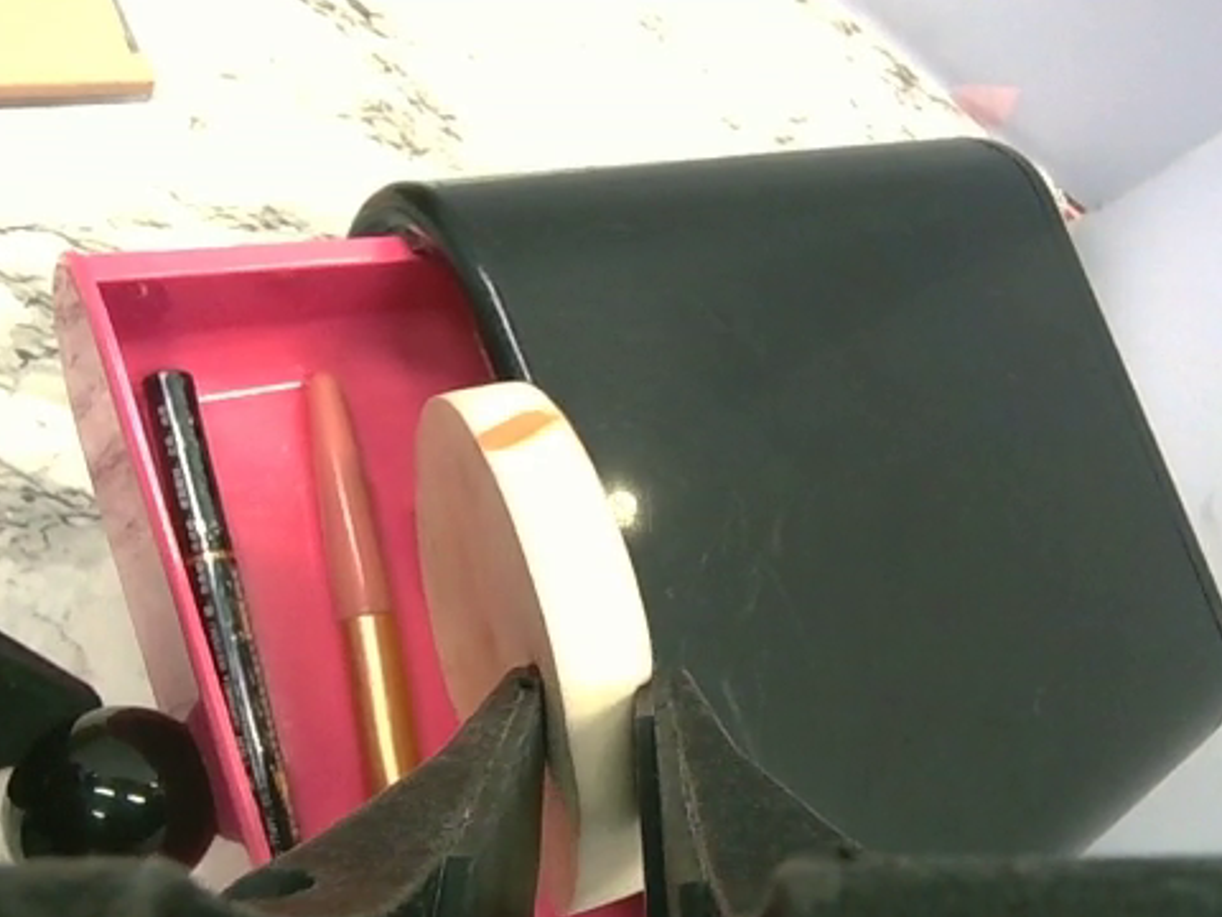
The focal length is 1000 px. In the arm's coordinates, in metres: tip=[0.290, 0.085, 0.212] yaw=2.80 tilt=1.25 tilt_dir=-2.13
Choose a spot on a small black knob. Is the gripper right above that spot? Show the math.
Small black knob: pixel (113, 783)
Spot straight below the gripper: (563, 704)
Error right in the picture ≈ -0.062 m
Error up in the picture ≈ -0.014 m
Picture right, in the arm's axes = (cos(yaw), sin(yaw)) = (cos(2.80), sin(2.80)) = (-0.942, 0.335)
Picture up, in the arm's axes = (-sin(yaw), cos(yaw)) = (-0.335, -0.942)
Move = error right × picture right + error up × picture up = -0.062 × (-0.942, 0.335) + (-0.014) × (-0.335, -0.942) = (0.063, -0.008) m
New position = tip + move = (0.290, 0.085) + (0.063, -0.008) = (0.353, 0.077) m
Distance to move = √(0.063² + (-0.008)²) = 0.064 m
Lined up (within 0.02 m)? 0.064 ≥ 0.02, so no
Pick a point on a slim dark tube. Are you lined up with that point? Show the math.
Slim dark tube: pixel (169, 388)
Spot straight below the gripper: (563, 704)
Error right in the picture ≈ -0.061 m
Error up in the picture ≈ 0.059 m
Picture right, in the arm's axes = (cos(yaw), sin(yaw)) = (cos(2.80), sin(2.80)) = (-0.942, 0.335)
Picture up, in the arm's axes = (-sin(yaw), cos(yaw)) = (-0.335, -0.942)
Move = error right × picture right + error up × picture up = -0.061 × (-0.942, 0.335) + 0.059 × (-0.335, -0.942) = (0.038, -0.076) m
New position = tip + move = (0.290, 0.085) + (0.038, -0.076) = (0.328, 0.009) m
Distance to move = √(0.038² + (-0.076)²) = 0.085 m
Lined up (within 0.02 m)? 0.085 ≥ 0.02, so no
